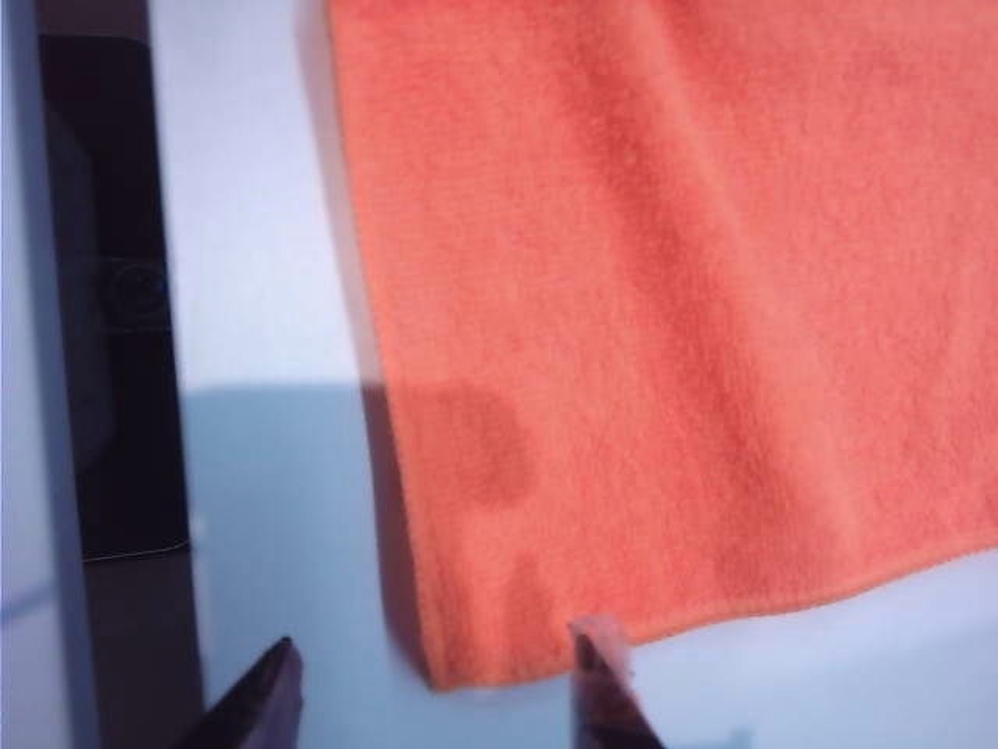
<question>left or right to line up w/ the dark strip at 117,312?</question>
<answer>left</answer>
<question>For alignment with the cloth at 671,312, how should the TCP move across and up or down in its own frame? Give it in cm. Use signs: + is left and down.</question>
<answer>-4.6, -0.6</answer>
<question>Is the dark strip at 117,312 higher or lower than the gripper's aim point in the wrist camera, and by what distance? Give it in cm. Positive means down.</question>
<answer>-1.1</answer>
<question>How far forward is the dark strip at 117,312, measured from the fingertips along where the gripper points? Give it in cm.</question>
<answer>7.6</answer>
